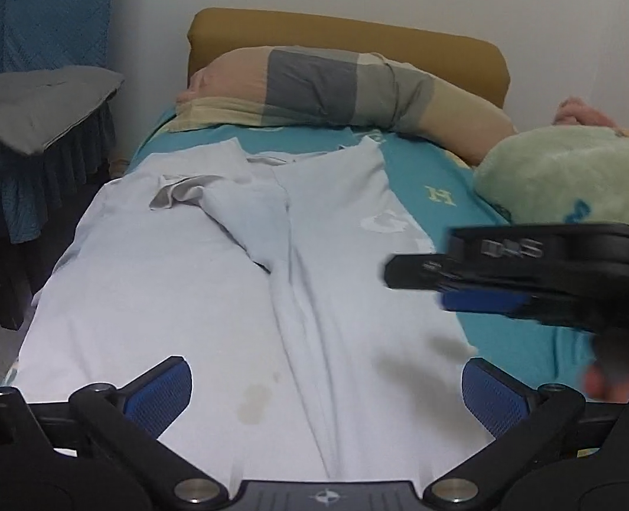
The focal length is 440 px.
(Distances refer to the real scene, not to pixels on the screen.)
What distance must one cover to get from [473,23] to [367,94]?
0.578 metres

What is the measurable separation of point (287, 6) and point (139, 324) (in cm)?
98.6

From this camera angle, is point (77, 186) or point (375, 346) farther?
point (77, 186)

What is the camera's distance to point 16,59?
0.862m

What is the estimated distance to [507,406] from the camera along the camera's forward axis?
0.331 feet

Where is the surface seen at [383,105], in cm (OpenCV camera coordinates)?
(12.0, -26.6, 74.9)

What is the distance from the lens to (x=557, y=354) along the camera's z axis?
1.169 ft

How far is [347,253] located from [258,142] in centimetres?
31.8

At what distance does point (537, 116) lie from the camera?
1180 mm

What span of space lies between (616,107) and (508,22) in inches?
16.01

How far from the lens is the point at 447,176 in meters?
0.666

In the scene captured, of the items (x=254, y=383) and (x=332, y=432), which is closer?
(x=332, y=432)

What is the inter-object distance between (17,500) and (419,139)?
808 mm

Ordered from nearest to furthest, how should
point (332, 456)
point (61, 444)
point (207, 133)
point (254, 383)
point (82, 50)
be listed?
1. point (61, 444)
2. point (332, 456)
3. point (254, 383)
4. point (207, 133)
5. point (82, 50)

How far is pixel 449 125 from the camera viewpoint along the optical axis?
2.453 feet

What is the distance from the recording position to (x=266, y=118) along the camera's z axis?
711mm

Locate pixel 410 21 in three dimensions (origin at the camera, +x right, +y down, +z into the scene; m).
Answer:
(0.250, -0.624, 1.041)

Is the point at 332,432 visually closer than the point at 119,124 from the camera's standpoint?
Yes

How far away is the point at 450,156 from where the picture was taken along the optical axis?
725mm

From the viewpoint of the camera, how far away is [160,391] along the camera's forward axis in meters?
0.112

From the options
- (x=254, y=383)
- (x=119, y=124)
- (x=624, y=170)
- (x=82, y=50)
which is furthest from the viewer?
(x=119, y=124)

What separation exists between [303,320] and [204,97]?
506mm

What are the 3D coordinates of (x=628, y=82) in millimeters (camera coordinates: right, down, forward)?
(894, -499, 957)
